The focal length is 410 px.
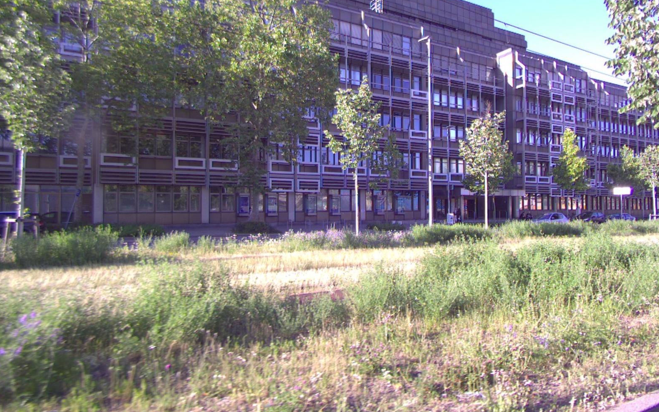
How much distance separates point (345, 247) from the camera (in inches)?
488

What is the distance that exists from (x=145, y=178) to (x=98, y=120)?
6173 millimetres

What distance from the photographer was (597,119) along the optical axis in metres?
60.6

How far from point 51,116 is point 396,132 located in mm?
34957

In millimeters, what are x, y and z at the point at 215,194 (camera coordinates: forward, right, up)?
(43223, -11637, 1163)

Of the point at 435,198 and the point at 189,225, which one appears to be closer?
the point at 189,225

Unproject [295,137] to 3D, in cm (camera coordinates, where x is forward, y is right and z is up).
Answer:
(3718, -300, 588)

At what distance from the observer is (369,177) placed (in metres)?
34.6

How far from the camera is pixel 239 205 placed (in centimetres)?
3622

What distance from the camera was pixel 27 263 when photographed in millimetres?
9576

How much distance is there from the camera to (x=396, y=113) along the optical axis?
4344cm

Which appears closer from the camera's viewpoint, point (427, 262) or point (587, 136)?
point (427, 262)

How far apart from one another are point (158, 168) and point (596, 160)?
201 ft

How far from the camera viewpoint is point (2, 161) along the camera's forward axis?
3060 centimetres

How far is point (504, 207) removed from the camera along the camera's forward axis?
1869 inches

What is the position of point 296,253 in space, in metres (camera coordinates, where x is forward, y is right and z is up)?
(10.79, -0.83, -1.17)

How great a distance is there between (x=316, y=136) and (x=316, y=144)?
177cm

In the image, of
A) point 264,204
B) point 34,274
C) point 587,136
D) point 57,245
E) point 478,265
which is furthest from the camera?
point 587,136

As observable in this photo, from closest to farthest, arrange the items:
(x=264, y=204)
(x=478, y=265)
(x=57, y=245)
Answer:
1. (x=478, y=265)
2. (x=57, y=245)
3. (x=264, y=204)

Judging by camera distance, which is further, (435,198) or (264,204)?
(435,198)

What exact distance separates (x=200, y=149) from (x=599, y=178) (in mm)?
48730

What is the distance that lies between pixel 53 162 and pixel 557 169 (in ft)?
158

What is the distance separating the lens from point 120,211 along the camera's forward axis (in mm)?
32369
